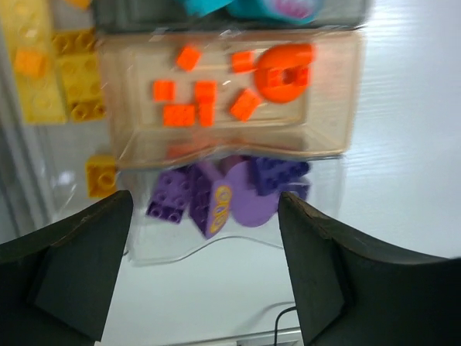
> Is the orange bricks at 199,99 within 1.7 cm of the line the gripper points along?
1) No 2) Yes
1)
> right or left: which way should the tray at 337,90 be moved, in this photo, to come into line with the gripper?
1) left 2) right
1)
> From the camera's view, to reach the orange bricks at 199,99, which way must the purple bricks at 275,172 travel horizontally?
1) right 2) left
2)
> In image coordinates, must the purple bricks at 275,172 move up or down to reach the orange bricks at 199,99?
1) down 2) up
2)
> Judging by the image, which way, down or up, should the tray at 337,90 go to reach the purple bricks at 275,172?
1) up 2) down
2)
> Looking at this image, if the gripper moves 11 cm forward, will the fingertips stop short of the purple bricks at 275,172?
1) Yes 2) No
2)
